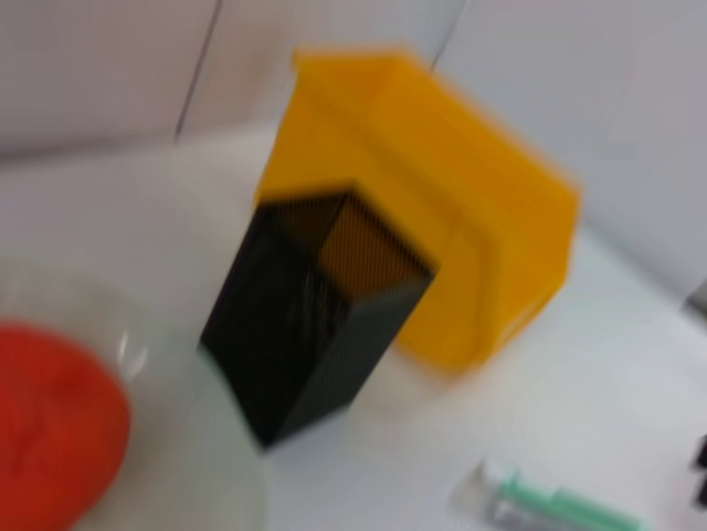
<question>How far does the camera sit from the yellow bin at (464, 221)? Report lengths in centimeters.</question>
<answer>Close to 39.4 cm.</answer>
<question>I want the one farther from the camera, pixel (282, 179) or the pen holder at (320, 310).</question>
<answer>pixel (282, 179)</answer>
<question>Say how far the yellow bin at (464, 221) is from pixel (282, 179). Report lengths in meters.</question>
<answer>0.146 m or so.</answer>
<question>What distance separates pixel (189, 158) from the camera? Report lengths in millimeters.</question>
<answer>Roughly 518 mm from the viewpoint.</answer>
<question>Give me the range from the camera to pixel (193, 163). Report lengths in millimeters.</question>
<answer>Roughly 517 mm from the viewpoint.</answer>
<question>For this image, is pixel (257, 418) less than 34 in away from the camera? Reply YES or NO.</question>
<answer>YES</answer>
